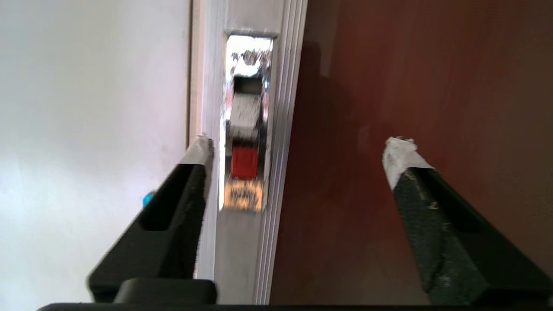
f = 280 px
I need the actual distance from pixel (118, 203) to pixel (193, 69), not the on-screen one. -> 28.1 centimetres or so.
Which one is less deep in the scene, pixel (193, 69) or pixel (118, 203)? -> Pixel (193, 69), I think.
What's the z-distance of pixel (48, 284) from the camera? -> Pixel (48, 284) sits about 58.1 centimetres away.
